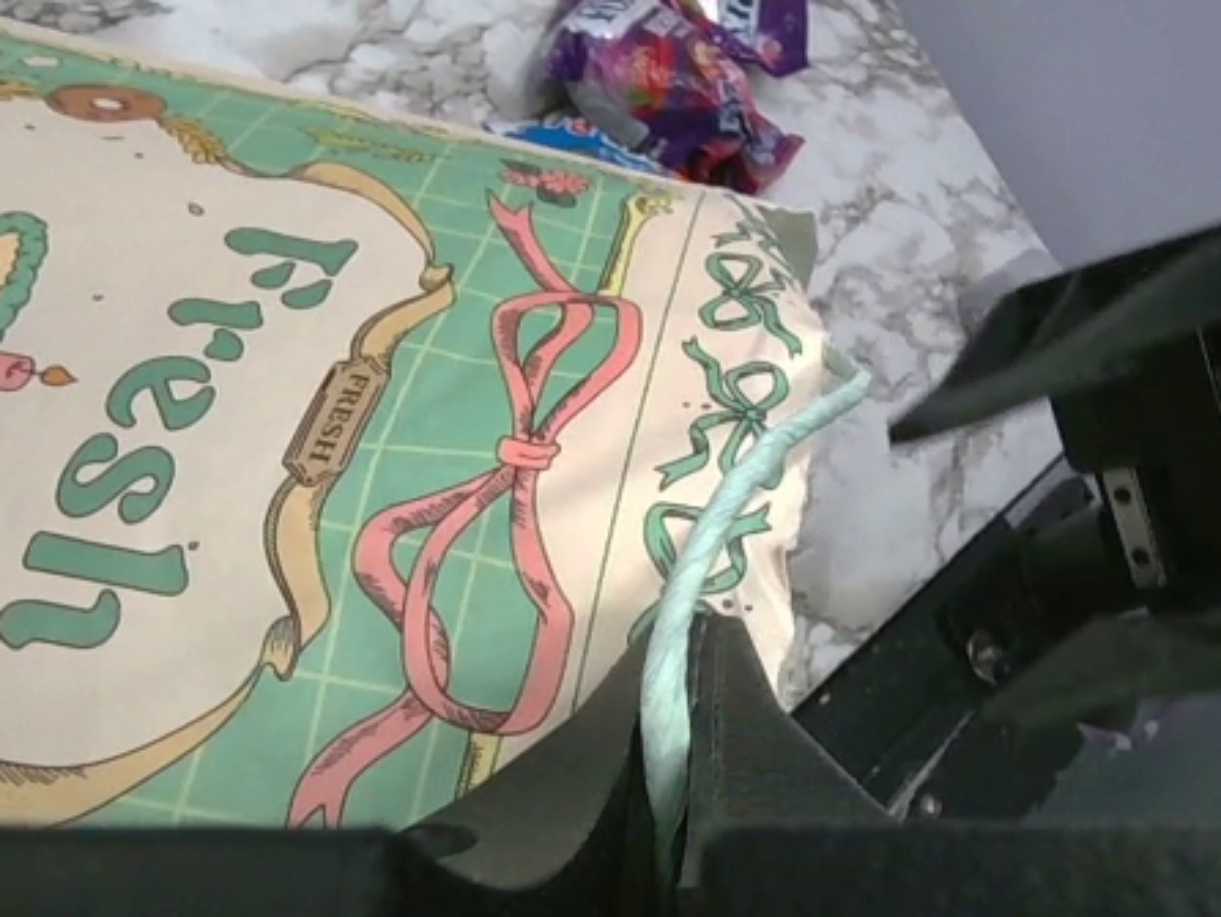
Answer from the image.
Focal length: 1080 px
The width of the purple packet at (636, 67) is 66 millimeters.
